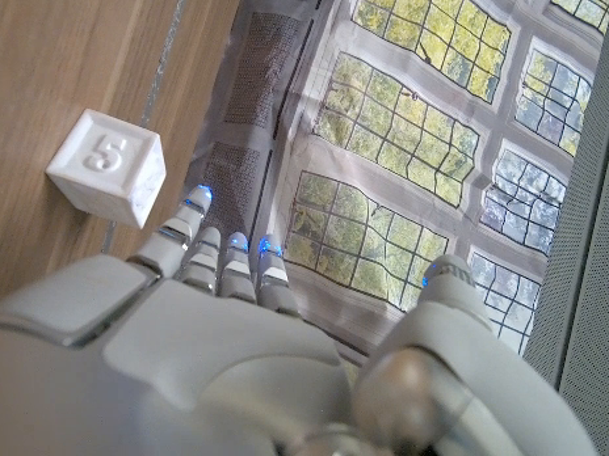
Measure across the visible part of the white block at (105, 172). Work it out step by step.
True span ≈ 6.9 cm
Opposite edges: (90, 213), (124, 122)
Apparent span = sqrt((124 - 90)^2 + (213 - 122)^2) = 97 px
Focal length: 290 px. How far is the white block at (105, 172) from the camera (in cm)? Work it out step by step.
Depth = focal length * true span / apparent span = 290 * 6.9 / 97 = 20.6 cm
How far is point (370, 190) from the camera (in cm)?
54.9
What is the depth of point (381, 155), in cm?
55.9
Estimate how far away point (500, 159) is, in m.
0.627
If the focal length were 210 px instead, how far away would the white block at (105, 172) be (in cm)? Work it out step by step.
Depth = focal length * true span / apparent span = 210 * 6.9 / 97 = 14.9 cm
